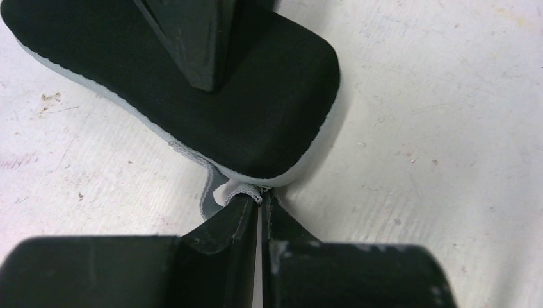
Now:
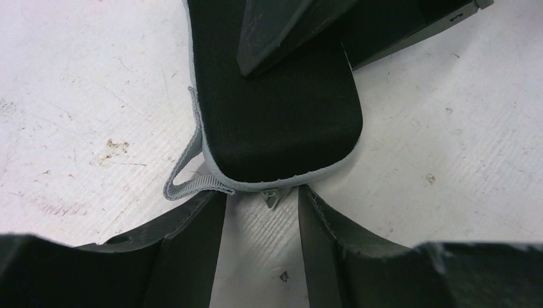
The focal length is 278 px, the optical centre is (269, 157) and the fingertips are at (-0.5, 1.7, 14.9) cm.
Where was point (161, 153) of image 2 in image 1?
[89, 93]
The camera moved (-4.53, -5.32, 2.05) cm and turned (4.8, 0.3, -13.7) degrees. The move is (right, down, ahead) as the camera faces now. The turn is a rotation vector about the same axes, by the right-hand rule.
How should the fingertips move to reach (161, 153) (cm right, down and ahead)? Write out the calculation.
Match in image 1: (89, 93)
Lens distortion: small
Without the rotation = (89, 93) rotated by (-4.8, -0.3, 13.7) degrees = (108, 77)
Shift in y = 77 - 153 = -76 px
Pixels from centre = 77 - 157 = -80 px
Depth = (focal length * move down - pixels from centre * move ahead) / shift = (278 * (-5.32) - (-80) * 2.05) / (-76) = (-1478.96 - (-164)) / (-76) = -1314.96 / (-76) = 17.3 cm
Right of the camera = (x - centre x) * depth / focal length = (161 - 269) * 17.3 / 278 = -6.7 cm
Down from the camera = (y - centre y) * depth / focal length = (153 - 157) * 17.3 / 278 = -0.2 cm
Offset = (right, down, depth) - fingertips = (-6.7, -0.2, 17.3) - (-0.5, 1.7, 14.9) = (-6.2, -1.9, 2.4) cm
Would closing now pinch that exact spot? no
